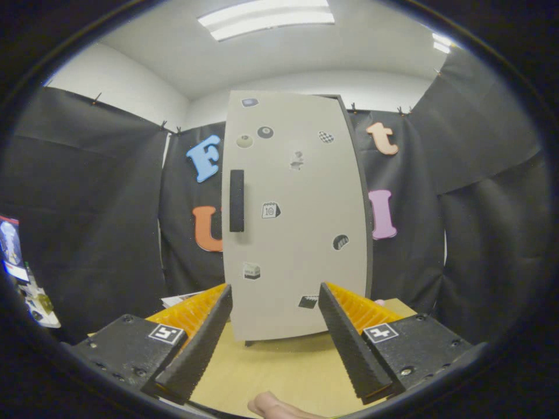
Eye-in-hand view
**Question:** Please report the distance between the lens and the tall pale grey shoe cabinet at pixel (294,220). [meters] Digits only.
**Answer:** 0.393

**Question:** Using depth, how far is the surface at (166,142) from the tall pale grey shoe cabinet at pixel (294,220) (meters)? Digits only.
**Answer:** 1.315

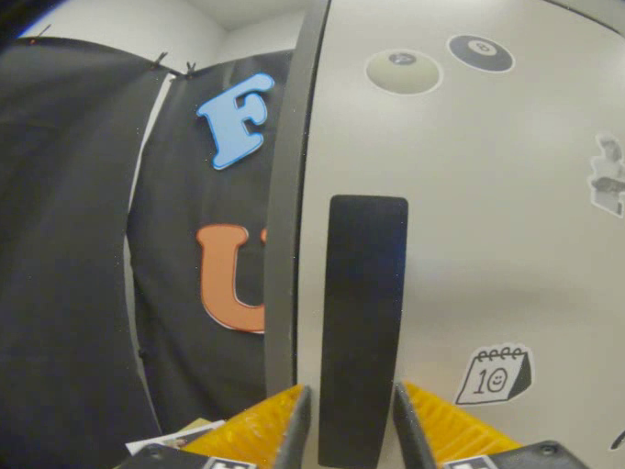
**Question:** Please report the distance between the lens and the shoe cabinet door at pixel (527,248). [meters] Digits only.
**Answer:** 0.122

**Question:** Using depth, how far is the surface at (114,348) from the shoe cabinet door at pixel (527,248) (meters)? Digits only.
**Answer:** 1.163

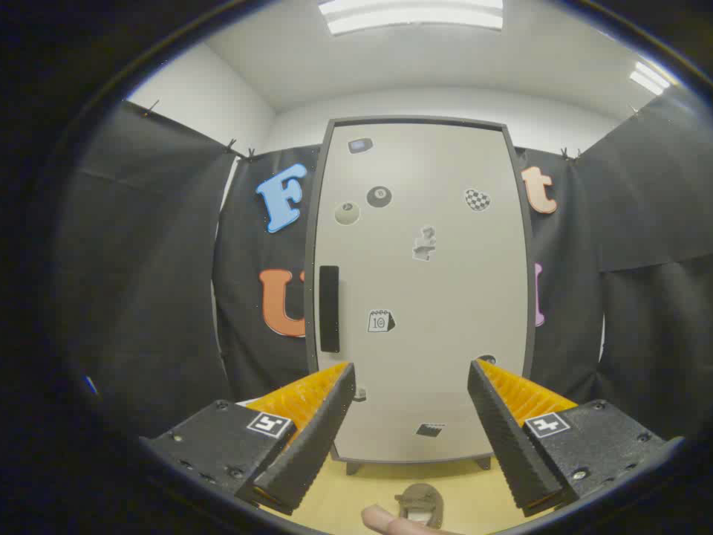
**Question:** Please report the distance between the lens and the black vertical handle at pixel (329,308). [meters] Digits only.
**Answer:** 0.408

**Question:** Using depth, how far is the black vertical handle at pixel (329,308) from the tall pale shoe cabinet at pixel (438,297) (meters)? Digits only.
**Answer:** 0.190

